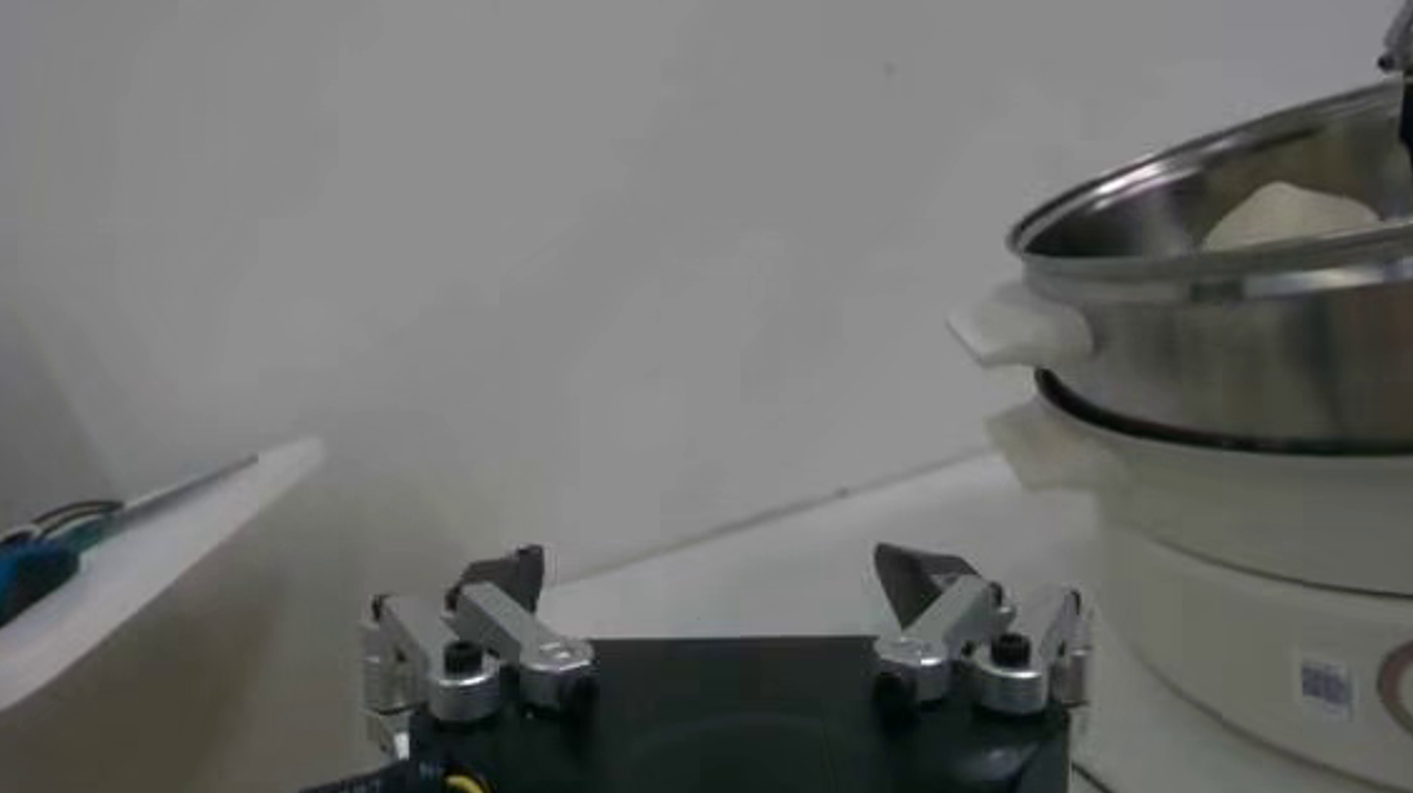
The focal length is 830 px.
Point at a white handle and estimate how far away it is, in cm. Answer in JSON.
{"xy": [1015, 327], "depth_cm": 34.9}
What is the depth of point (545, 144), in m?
0.653
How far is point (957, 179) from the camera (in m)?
0.648
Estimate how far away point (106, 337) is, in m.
0.700
